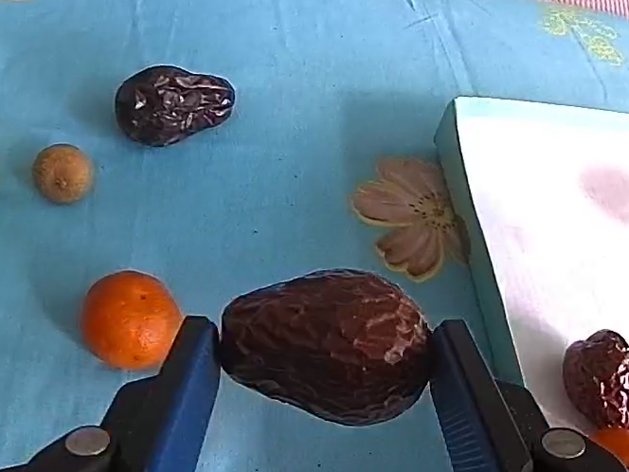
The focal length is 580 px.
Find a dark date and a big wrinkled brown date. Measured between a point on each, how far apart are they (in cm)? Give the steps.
Dark date: pixel (174, 103), depth ≈ 25.1 cm
Big wrinkled brown date: pixel (327, 346), depth ≈ 11.0 cm
Offset in the image plane ≈ 9.3 cm
Depth offset = 25.1 - 11.0 = 14.1 cm
Total distance = sqrt(offset in the image plane^2 + depth offset^2) = sqrt(9.3^2 + 14.1^2) = 16.9 cm
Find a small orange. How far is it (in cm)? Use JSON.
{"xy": [131, 318], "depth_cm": 18.4}
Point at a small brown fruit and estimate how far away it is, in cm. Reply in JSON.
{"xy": [62, 172], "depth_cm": 22.7}
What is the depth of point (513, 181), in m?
0.291
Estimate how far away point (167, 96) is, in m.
0.247
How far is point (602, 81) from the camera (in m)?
0.375
